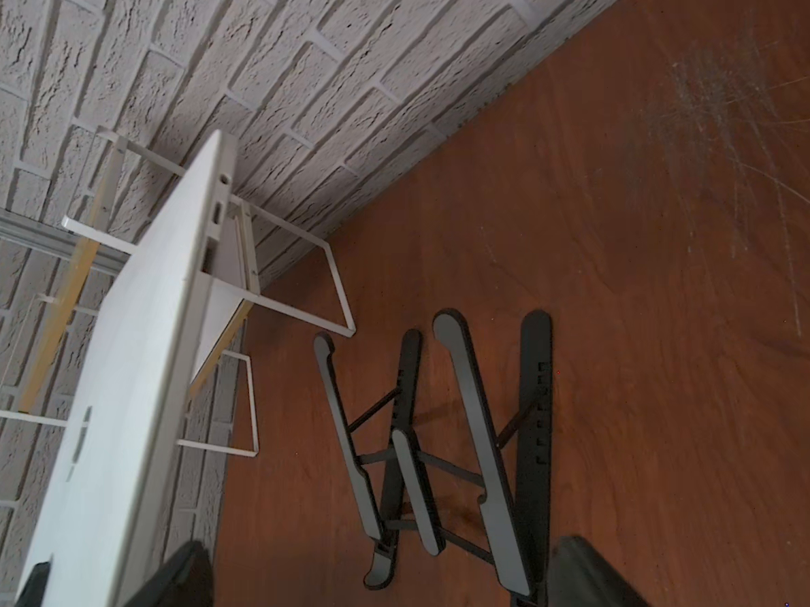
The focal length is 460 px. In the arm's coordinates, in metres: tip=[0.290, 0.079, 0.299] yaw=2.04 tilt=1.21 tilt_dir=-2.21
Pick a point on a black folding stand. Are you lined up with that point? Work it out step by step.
Black folding stand: at (514, 521)
Where the gripper would land if lowered straight down: (777, 587)
Error right in the image ≈ -0.136 m
Error up in the image ≈ 0.037 m
Image right, in the arm's axes = (cos(yaw), sin(yaw)) = (cos(2.04), sin(2.04)) = (-0.452, 0.892)
Image up, in the arm's axes = (-sin(yaw), cos(yaw)) = (-0.892, -0.452)
Move = error right × image right + error up × image up = -0.136 × (-0.452, 0.892) + 0.037 × (-0.892, -0.452) = (0.028, -0.138) m
Target = tip + move = (0.290, 0.079) + (0.028, -0.138) = (0.318, -0.059) m
Length of the move = √(0.028² + (-0.138)²) = 0.141 m
Lined up (within 0.02 m)? 0.141 ≥ 0.02, so no
